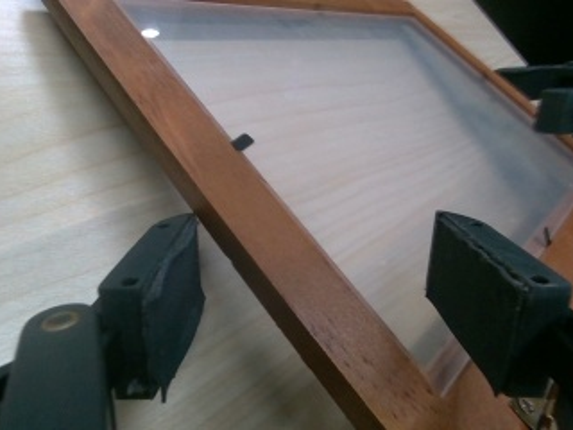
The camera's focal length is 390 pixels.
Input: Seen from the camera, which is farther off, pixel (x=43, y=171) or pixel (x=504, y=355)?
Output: pixel (x=43, y=171)
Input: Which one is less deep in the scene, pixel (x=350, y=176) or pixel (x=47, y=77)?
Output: pixel (x=47, y=77)
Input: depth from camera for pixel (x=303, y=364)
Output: 0.123 meters
